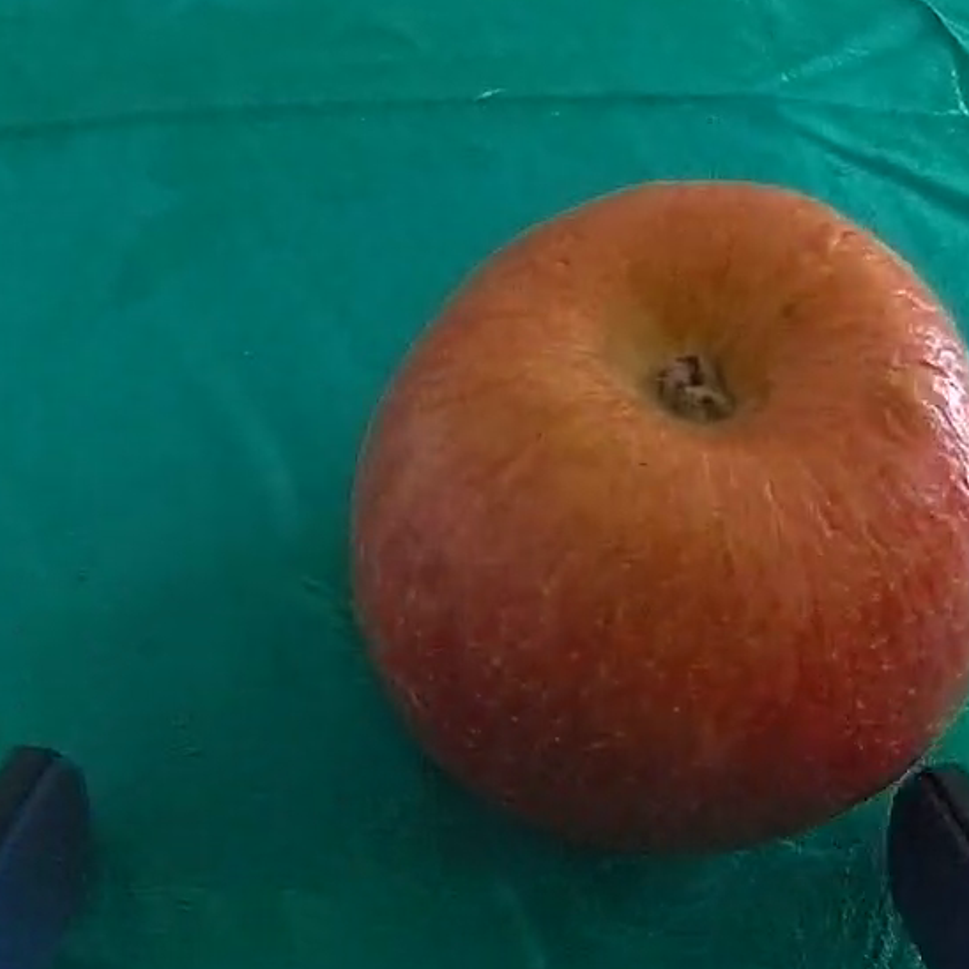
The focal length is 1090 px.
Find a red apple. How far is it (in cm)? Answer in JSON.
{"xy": [679, 518], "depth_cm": 8.0}
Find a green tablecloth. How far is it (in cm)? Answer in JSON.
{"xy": [181, 46], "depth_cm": 21.4}
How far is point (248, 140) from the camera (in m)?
0.193
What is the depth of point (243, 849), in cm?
11.5
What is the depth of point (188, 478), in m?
0.146
